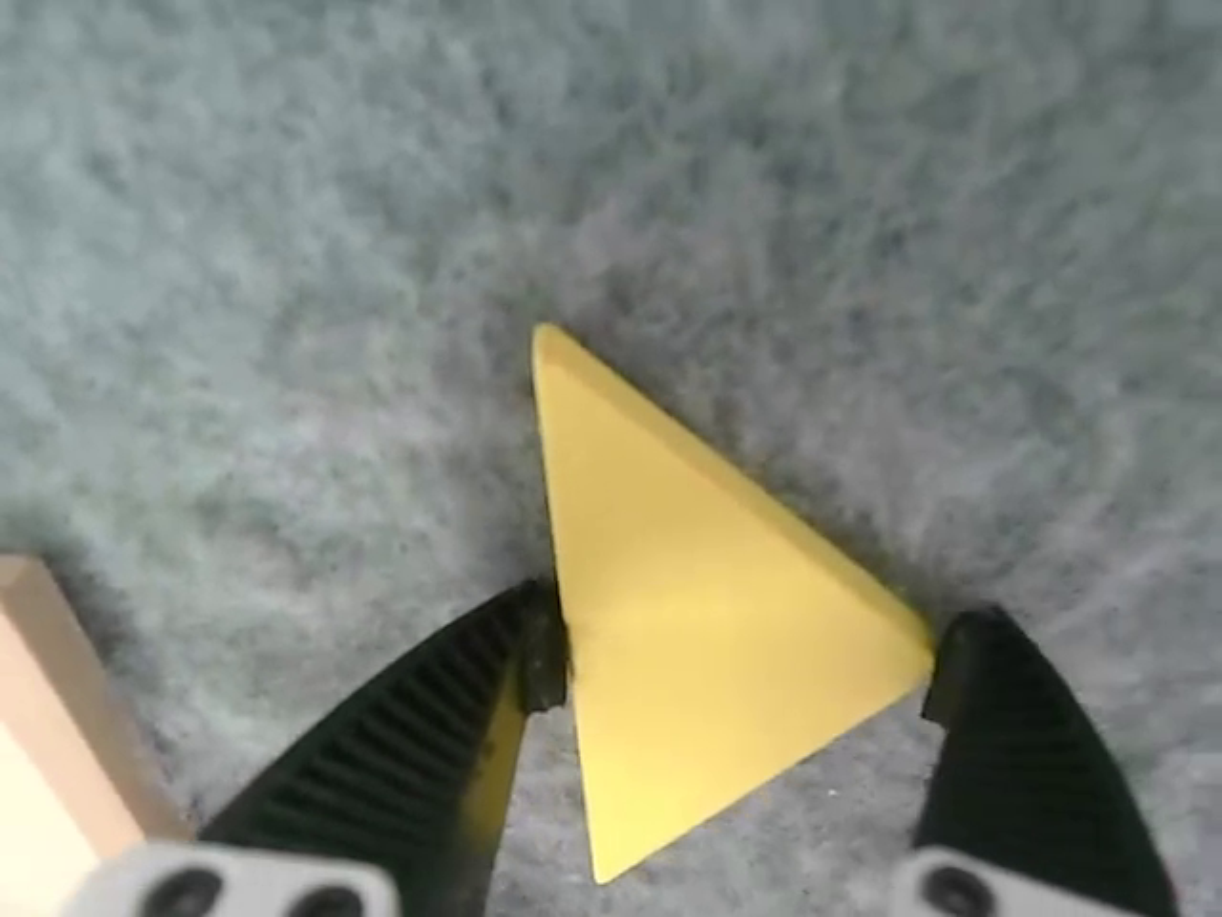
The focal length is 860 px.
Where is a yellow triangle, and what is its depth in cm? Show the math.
Position in the image: (736, 644)
Endpoints: (563, 605), (860, 569)
Apparent size = sqrt((860 - 563)^2 + (605 - 569)^2) = 299 px
Real size ≈ 3.7 cm
Distance from the camera = focal length * real size / apparent size = 860 * 3.7 / 299 = 10.6 cm
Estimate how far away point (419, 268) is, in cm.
8.8
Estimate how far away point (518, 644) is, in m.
0.10
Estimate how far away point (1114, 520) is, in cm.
10.2
